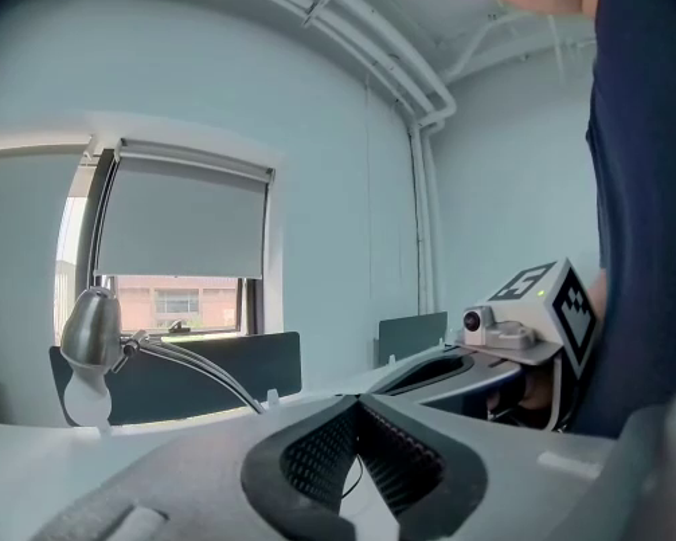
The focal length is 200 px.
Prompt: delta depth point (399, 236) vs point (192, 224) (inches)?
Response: 22.8

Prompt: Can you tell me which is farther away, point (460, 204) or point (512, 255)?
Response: point (460, 204)

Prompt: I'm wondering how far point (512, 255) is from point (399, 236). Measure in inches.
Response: 33.9

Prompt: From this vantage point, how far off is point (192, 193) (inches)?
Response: 31.6

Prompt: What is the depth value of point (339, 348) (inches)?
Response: 36.3

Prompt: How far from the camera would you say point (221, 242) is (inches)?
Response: 34.0

